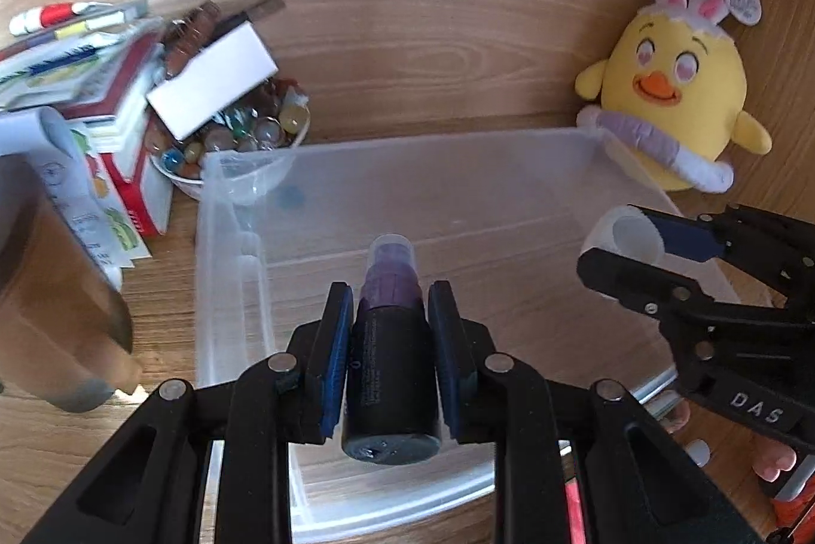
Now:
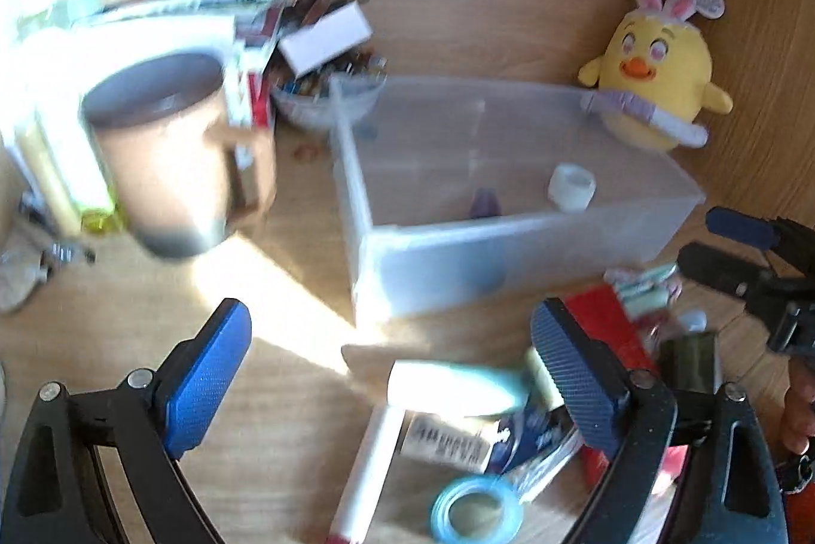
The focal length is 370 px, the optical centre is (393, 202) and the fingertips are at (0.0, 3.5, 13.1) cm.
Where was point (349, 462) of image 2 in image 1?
out of view
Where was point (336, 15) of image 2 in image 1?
[221, 48]
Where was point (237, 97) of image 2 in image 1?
[96, 189]
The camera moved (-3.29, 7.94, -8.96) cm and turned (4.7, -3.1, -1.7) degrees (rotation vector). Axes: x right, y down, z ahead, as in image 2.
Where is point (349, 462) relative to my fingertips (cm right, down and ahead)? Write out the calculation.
Same point in image 1: out of view, so can't triangulate
Estimated depth ≈ 14.0 cm
Right of the camera ≈ -2.1 cm
Down from the camera ≈ 12.1 cm
Offset = (right, down, depth) - fingertips = (-2.1, 12.1, 14.0) - (0.0, 3.5, 13.1) = (-2.1, 8.6, 0.9) cm
Would the fingertips close on that exact spot? no
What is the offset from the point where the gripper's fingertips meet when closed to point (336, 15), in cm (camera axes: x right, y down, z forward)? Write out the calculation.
Same point in image 1: (221, 48)
Lens distortion: too large to triangulate
Estimated depth ≈ 27.1 cm
Right of the camera ≈ -4.6 cm
Down from the camera ≈ -15.2 cm
Offset = (right, down, depth) - fingertips = (-4.6, -15.2, 27.1) - (0.0, 3.5, 13.1) = (-4.6, -18.7, 14.0) cm
Would the fingertips close on that exact spot? no
